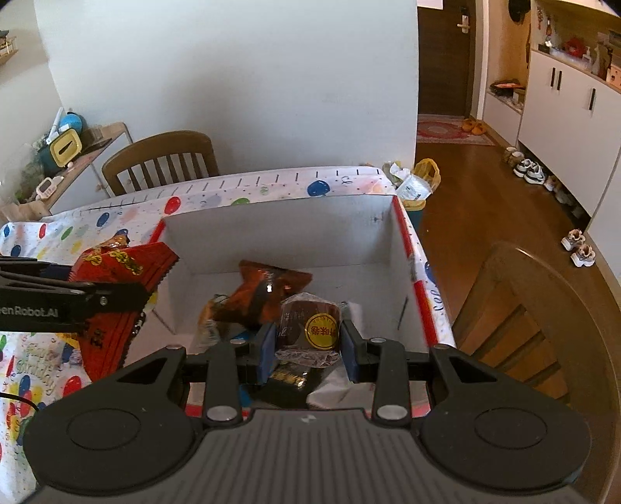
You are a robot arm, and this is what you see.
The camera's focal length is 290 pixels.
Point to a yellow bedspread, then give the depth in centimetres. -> This image doesn't seem to have a yellow bedspread in it.
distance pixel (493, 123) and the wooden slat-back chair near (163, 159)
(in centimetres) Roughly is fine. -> 259 cm.
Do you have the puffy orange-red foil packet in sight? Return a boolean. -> True
